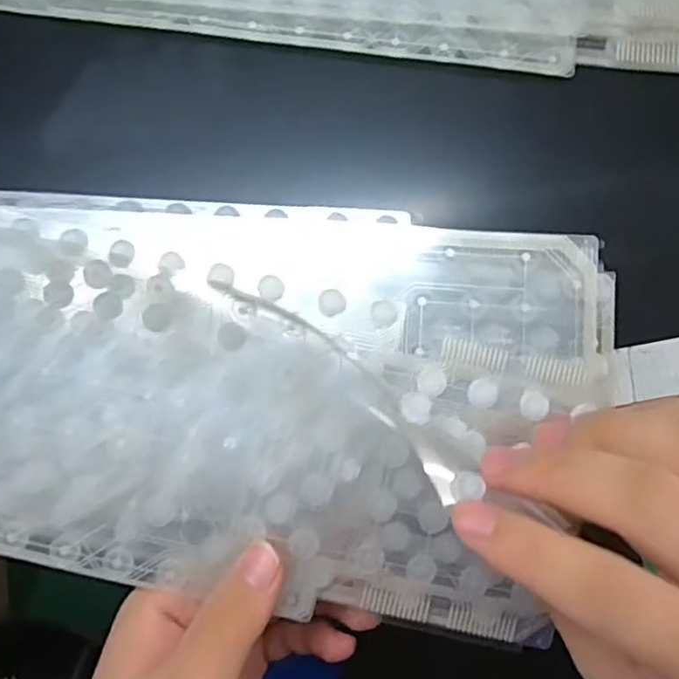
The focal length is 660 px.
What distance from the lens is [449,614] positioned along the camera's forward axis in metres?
0.232

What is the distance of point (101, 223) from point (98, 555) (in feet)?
0.398

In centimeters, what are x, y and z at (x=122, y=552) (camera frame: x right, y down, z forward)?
(-7.5, 7.5, 23.7)

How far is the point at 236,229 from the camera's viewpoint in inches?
10.04

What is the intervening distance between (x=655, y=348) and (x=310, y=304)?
131 mm

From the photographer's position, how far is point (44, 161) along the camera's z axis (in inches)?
10.61

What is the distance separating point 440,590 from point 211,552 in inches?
3.23

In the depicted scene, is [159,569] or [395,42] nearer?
[159,569]

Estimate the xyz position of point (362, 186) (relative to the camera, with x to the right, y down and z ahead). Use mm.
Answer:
(11, -65, 283)

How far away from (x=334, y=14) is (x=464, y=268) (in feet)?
0.370

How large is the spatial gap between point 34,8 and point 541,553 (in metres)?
0.274

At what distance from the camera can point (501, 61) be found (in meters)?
0.256

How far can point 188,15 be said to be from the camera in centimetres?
26.5

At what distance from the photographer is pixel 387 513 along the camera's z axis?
23.3 cm

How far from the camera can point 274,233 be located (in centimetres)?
25.4

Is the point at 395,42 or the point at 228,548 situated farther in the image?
the point at 395,42

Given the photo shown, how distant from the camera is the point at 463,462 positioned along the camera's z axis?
20.5 centimetres

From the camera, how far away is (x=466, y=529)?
0.184 meters

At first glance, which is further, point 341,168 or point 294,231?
point 341,168

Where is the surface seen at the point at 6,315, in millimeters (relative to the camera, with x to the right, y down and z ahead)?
(-122, -9, 252)

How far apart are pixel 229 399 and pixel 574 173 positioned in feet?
0.526
